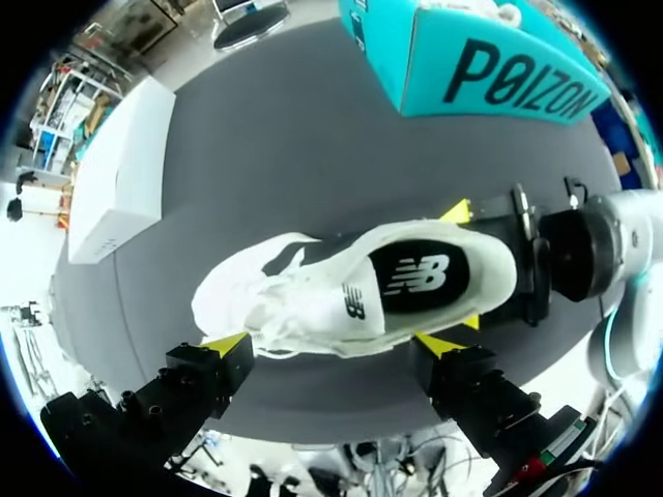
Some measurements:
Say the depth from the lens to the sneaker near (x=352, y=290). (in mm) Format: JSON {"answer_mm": 134}
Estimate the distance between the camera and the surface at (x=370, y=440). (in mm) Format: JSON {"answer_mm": 219}
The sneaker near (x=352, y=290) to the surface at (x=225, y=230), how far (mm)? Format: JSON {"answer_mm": 192}
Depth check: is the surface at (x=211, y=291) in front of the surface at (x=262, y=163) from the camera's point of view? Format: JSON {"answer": true}
